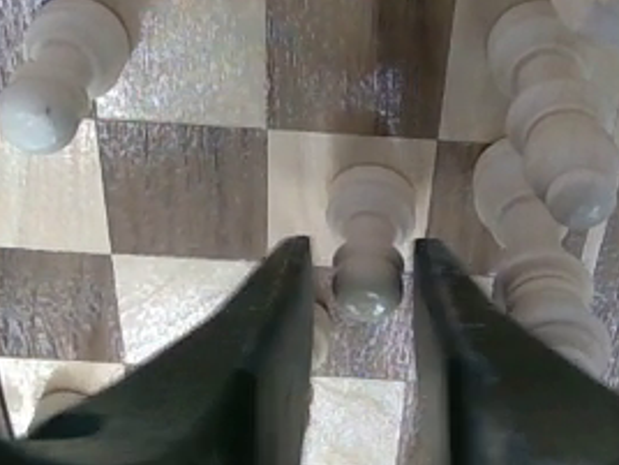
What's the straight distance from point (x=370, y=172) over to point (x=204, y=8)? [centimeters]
The distance is about 4.1 centimeters.

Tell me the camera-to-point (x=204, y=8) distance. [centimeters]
Estimated at 14.3 centimeters.

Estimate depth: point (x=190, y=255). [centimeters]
The depth is 17.7 centimeters.

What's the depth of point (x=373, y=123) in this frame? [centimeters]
15.4 centimeters or so.

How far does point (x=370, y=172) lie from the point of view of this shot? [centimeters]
Roughly 15.9 centimeters from the viewpoint.

